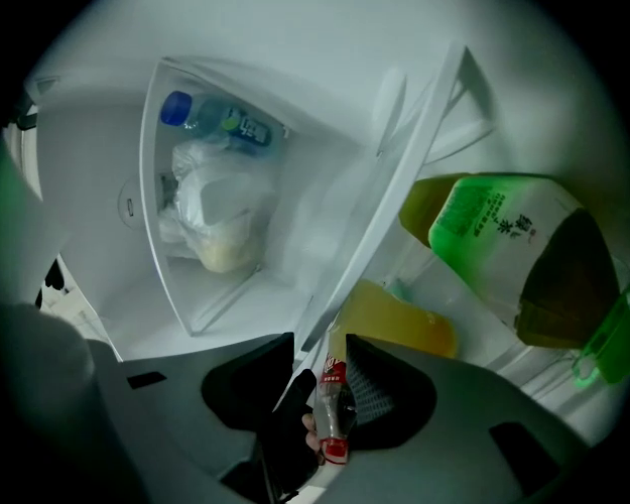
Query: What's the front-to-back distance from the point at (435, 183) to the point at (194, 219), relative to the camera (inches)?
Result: About 2.0in
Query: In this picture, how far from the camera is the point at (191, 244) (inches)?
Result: About 10.6in
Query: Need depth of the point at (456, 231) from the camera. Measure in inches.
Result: About 3.6in
